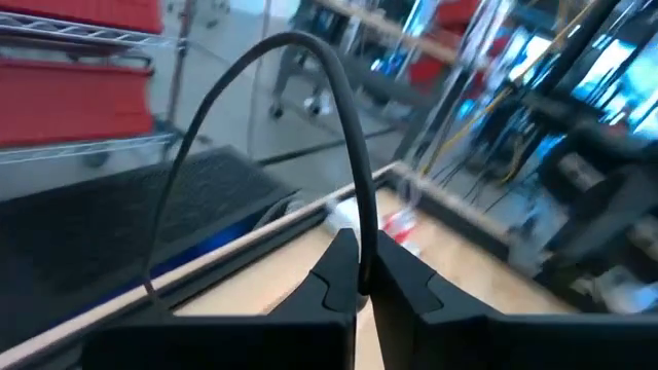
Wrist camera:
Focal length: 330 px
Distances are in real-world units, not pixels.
1. How far do you reckon point [368, 278] is from point [252, 312]? Roughly is fine.
The real-world distance between point [368, 278] and point [252, 312] is approximately 11 inches.
2. Distance between point [297, 130] and point [190, 279] please
Roughly is fine.
The direct distance between point [297, 130] and point [190, 279] works out to 92 inches.
3. I'm checking: point [297, 130] further than 210 inches from the camera? Yes or no?
No
